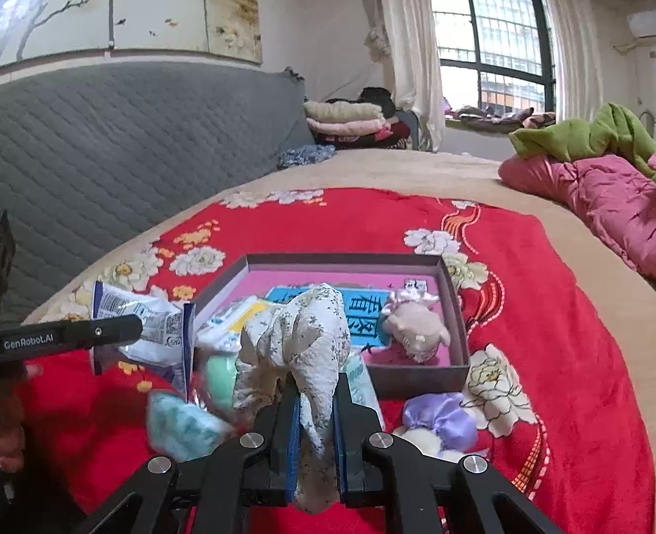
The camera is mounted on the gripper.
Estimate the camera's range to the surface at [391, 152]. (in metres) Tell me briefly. It's roughly 1.66 m from the lens.
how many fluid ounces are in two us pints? there are 32 us fluid ounces in two us pints.
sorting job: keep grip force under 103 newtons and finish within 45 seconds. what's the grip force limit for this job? the grip force has to stay under 103 newtons.
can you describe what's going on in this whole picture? a black gripper is holding up a piece of speckled white fabric over a bed, with another gripper arm reaching in from the left. an open tray and some small packets and soft items sit on a red cover. behind them there's a padded grey headboard, folded things and a bright window.
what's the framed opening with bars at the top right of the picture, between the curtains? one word window
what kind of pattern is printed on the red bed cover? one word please floral
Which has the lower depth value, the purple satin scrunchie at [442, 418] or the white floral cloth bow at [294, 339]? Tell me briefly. The white floral cloth bow.
